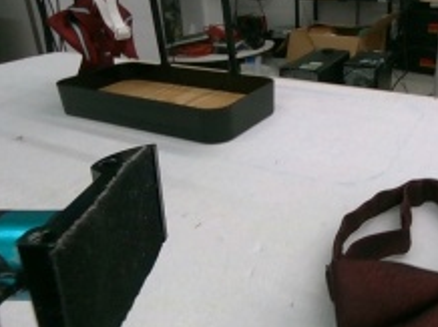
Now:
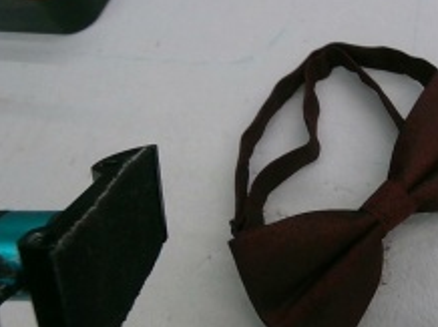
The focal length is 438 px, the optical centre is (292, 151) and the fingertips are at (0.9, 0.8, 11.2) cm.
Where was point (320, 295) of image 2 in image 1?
out of view
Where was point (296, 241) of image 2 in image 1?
[393, 278]
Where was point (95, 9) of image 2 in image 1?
[232, 133]
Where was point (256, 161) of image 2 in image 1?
[354, 236]
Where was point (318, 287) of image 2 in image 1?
out of view
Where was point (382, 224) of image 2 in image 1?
out of view
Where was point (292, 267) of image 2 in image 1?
[385, 301]
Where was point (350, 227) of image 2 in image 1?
out of view
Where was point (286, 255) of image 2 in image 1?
[381, 288]
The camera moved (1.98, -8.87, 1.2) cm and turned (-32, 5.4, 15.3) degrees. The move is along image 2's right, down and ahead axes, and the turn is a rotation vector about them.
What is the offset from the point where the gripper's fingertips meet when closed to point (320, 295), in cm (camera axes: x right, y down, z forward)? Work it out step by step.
Match in image 1: out of view, so can't triangulate
Depth by eye ≈ 15.7 cm
Right of the camera = (x - centre x) · depth / focal length = (320 - 292) · 15.7 / 438 = 1.0 cm
Down from the camera = (y - centre y) · depth / focal length = (295 - 151) · 15.7 / 438 = 5.2 cm
Offset = (right, down, depth) - fingertips = (1.0, 5.2, 15.7) - (0.9, 0.8, 11.2) = (0.1, 4.4, 4.5) cm
If I closed now, would that point be between the fingertips? no
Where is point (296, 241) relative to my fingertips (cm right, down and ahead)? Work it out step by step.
Match in image 1: (393, 278)
Lens distortion: small
Corrected for the turn = (393, 278) rotated by (32, -5.4, -15.3) degrees = (347, 4)
Disparity in y = 4 - 241 = -237 px
Pixels from centre = 4 - 151 = -147 px
Depth = (focal length · move down - pixels from centre · move ahead) / disparity = (438 · (-8.87) - (-147) · 1.2) / (-237) = (-3885.06 - (-176.4)) / (-237) = -3708.66 / (-237) = 15.6 cm
Right of the camera = (x - centre x) · depth / focal length = (296 - 292) · 15.6 / 438 = 0.1 cm
Down from the camera = (y - centre y) · depth / focal length = (241 - 151) · 15.6 / 438 = 3.2 cm
Offset = (right, down, depth) - fingertips = (0.1, 3.2, 15.6) - (0.9, 0.8, 11.2) = (-0.8, 2.4, 4.4) cm
If I closed now, would that point be between the fingertips? no
